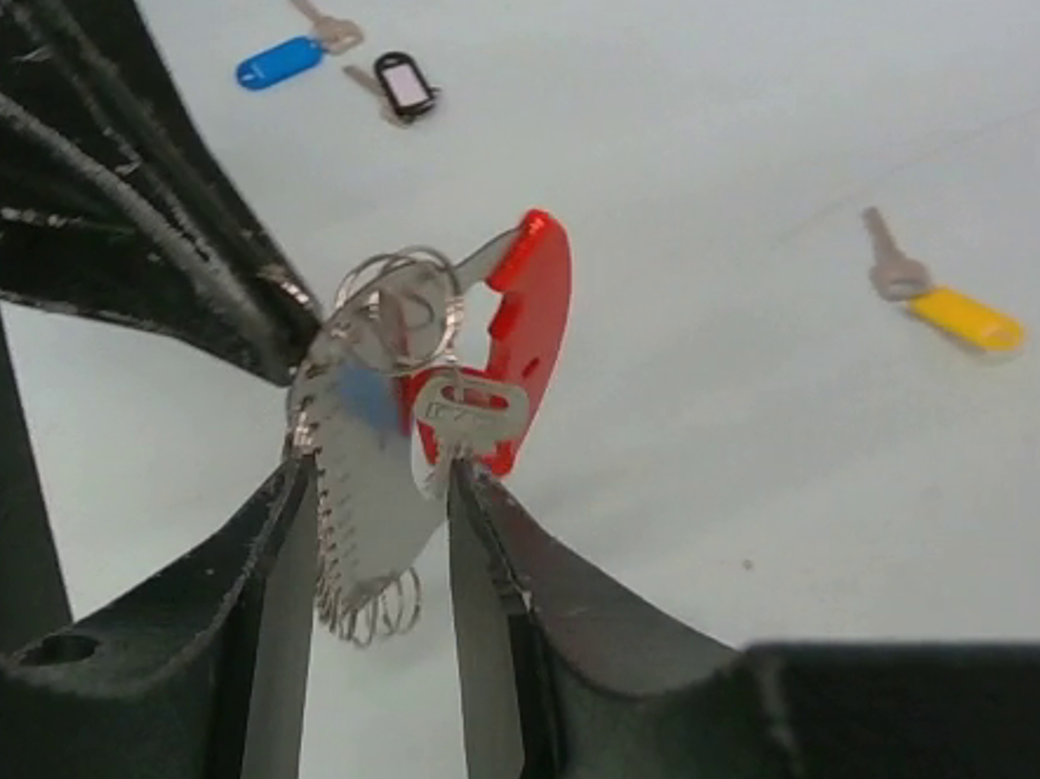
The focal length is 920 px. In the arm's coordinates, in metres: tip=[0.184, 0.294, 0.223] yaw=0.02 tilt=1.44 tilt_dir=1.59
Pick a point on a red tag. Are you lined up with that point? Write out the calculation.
Red tag: pixel (532, 276)
Going straight down, the gripper lands at: (383, 730)
Gap right in the picture: about 0.034 m
Gap up in the picture: about 0.067 m
Picture right, in the arm's axes = (cos(yaw), sin(yaw)) = (cos(0.02), sin(0.02)) = (1.000, 0.020)
Picture up, in the arm's axes = (-sin(yaw), cos(yaw)) = (-0.020, 1.000)
Move = gap right * picture right + gap up * picture up = 0.034 * (1.000, 0.020) + 0.067 * (-0.020, 1.000) = (0.033, 0.068) m
New position = tip + move = (0.184, 0.294) + (0.033, 0.068) = (0.217, 0.362) m
Length of the move = sqrt(0.033^2 + 0.068^2) = 0.076 m
Lined up (within 0.02 m)? 0.076 >= 0.02, so no
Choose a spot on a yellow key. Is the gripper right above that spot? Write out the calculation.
Yellow key: pixel (977, 323)
Going straight down, the gripper lands at: (383, 730)
Gap right in the picture: about 0.252 m
Gap up in the picture: about 0.160 m
Picture right, in the arm's axes = (cos(yaw), sin(yaw)) = (cos(0.02), sin(0.02)) = (1.000, 0.020)
Picture up, in the arm's axes = (-sin(yaw), cos(yaw)) = (-0.020, 1.000)
Move = gap right * picture right + gap up * picture up = 0.252 * (1.000, 0.020) + 0.160 * (-0.020, 1.000) = (0.249, 0.165) m
New position = tip + move = (0.184, 0.294) + (0.249, 0.165) = (0.433, 0.459) m
Length of the move = sqrt(0.249^2 + 0.165^2) = 0.299 m
Lined up (within 0.02 m)? 0.299 >= 0.02, so no
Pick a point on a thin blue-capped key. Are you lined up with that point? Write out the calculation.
Thin blue-capped key: pixel (292, 57)
Going straight down, the gripper lands at: (383, 730)
Gap right in the picture: about -0.048 m
Gap up in the picture: about 0.328 m
Picture right, in the arm's axes = (cos(yaw), sin(yaw)) = (cos(0.02), sin(0.02)) = (1.000, 0.020)
Picture up, in the arm's axes = (-sin(yaw), cos(yaw)) = (-0.020, 1.000)
Move = gap right * picture right + gap up * picture up = -0.048 * (1.000, 0.020) + 0.328 * (-0.020, 1.000) = (-0.055, 0.327) m
New position = tip + move = (0.184, 0.294) + (-0.055, 0.327) = (0.129, 0.621) m
Length of the move = sqrt((-0.055)^2 + 0.327^2) = 0.332 m
Lined up (within 0.02 m)? 0.332 >= 0.02, so no
